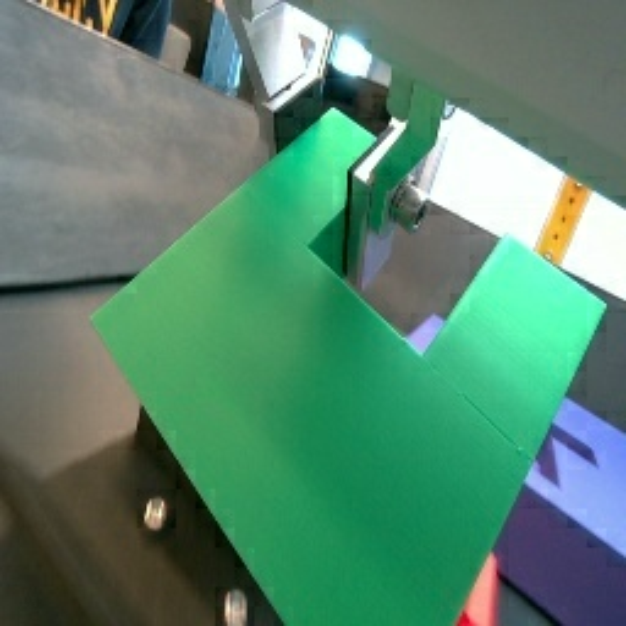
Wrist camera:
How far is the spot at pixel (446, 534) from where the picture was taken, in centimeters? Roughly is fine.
about 8 centimeters
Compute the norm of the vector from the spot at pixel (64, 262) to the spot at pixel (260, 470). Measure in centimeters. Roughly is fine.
about 30 centimeters
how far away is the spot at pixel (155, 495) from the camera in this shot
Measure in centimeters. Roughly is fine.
about 19 centimeters
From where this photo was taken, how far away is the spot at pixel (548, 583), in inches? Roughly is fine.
about 9 inches
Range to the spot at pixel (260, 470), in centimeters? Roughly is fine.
about 9 centimeters
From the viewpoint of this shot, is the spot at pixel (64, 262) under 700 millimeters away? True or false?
true
